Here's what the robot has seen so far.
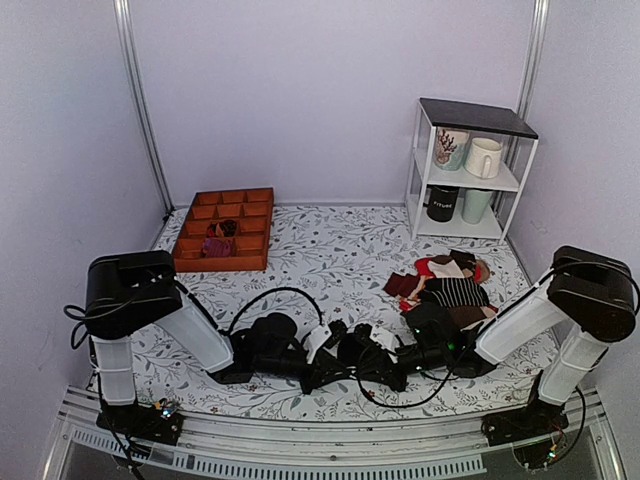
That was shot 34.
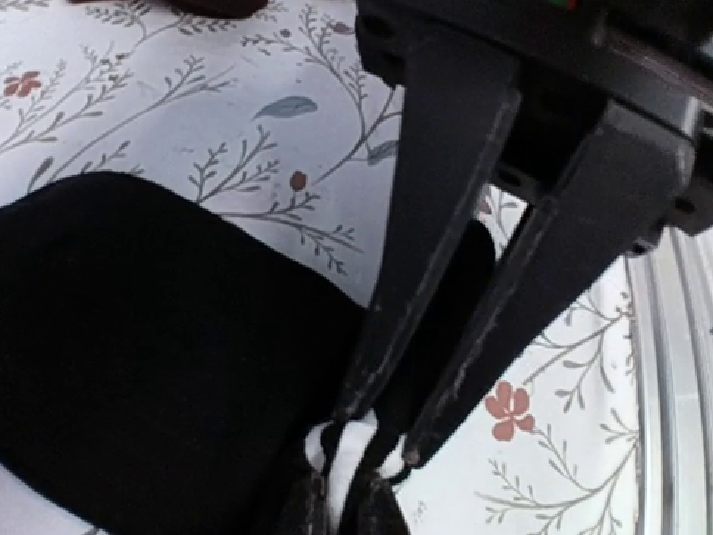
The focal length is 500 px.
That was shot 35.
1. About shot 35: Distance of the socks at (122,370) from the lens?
approximately 0.098 m
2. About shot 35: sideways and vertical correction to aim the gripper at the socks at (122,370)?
left by 0.047 m, up by 0.021 m
